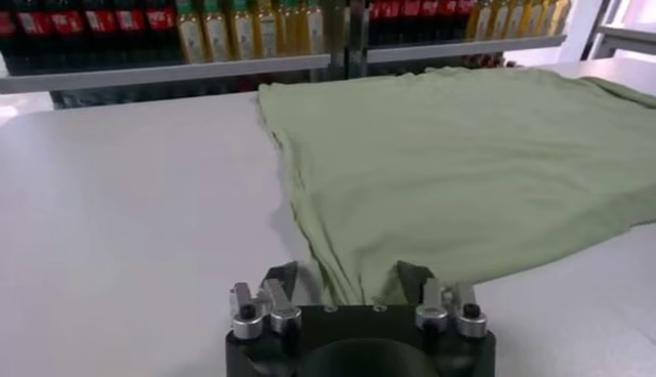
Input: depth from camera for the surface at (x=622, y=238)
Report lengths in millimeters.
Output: 275 millimeters
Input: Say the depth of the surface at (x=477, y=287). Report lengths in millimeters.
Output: 236 millimeters
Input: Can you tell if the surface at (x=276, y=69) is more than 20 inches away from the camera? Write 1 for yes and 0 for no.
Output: 1
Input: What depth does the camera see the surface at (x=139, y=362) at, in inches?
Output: 7.6 inches
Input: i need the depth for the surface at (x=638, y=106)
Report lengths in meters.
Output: 0.490 meters
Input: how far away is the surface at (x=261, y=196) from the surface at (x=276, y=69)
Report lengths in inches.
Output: 32.2 inches
